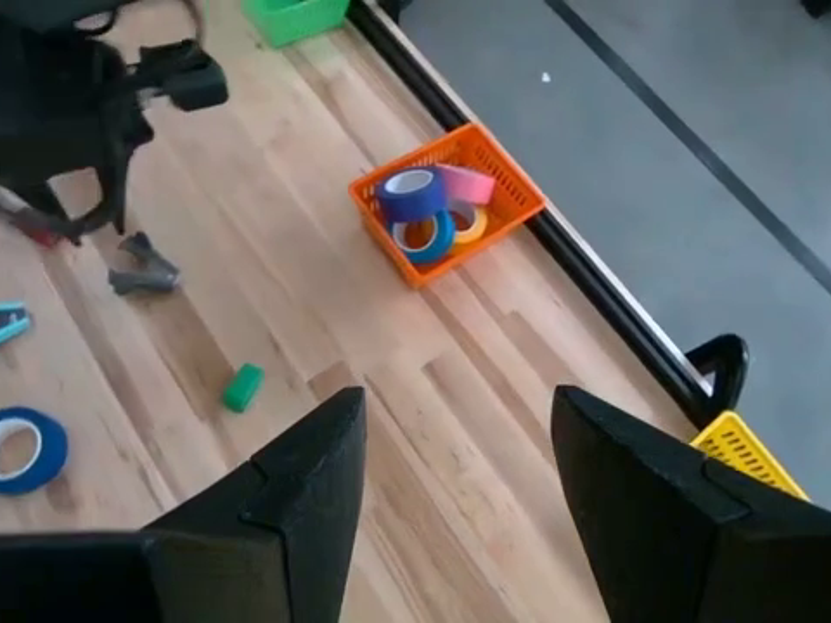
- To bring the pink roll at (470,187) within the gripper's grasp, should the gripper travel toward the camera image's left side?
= no
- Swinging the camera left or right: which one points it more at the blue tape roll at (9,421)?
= left
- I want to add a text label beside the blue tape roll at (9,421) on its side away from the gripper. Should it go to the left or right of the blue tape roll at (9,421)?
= left
